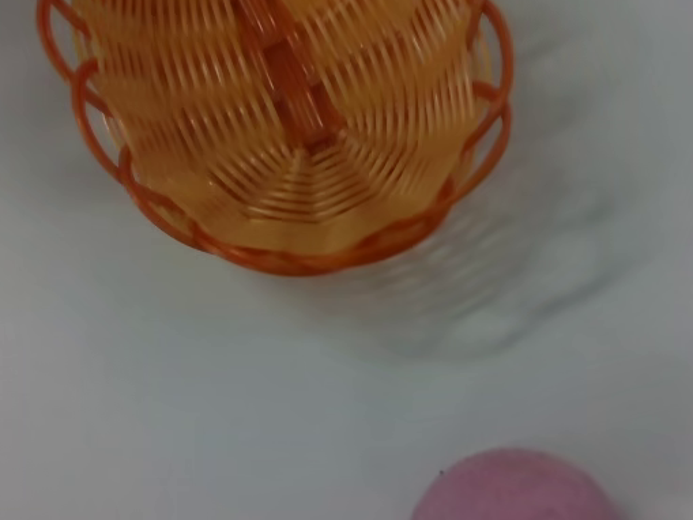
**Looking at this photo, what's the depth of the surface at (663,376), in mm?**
228 mm.

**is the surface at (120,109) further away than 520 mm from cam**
No.

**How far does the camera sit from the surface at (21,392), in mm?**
242 mm.

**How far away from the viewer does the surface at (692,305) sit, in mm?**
235 mm.

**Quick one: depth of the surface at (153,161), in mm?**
237 mm.

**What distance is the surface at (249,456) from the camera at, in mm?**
230 mm.

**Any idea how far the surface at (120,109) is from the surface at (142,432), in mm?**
93 mm.

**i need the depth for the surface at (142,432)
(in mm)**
235 mm.

